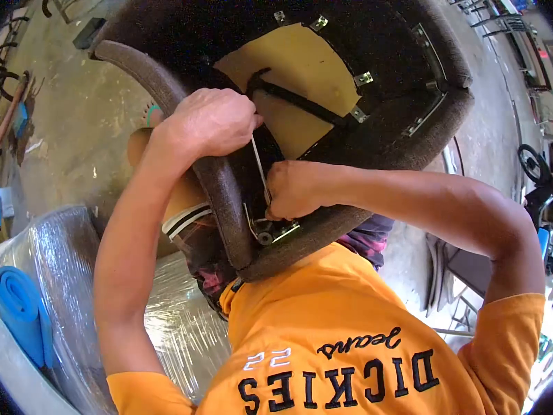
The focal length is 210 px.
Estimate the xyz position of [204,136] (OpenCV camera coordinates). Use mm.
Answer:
(-66, -65, 178)

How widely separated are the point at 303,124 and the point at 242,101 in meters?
0.379

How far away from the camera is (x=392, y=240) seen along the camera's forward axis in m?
1.042

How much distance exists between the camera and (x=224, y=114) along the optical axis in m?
0.191

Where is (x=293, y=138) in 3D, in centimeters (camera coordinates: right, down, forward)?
(4.9, -19.3, 57.8)

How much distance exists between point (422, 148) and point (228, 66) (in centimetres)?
55.8

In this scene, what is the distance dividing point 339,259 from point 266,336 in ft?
0.544

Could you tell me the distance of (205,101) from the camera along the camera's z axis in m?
0.191

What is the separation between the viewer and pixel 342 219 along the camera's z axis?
0.825 feet

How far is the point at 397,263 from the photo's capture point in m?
1.075

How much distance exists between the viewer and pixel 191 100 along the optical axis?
19.4cm

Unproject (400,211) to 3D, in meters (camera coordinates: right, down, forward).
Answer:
(0.118, 0.004, 0.177)

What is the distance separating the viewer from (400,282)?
1126 mm

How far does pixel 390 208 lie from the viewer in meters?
0.181

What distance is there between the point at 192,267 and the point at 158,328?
0.847 feet

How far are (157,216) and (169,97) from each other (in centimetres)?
15.1

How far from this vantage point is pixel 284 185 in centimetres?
23.7
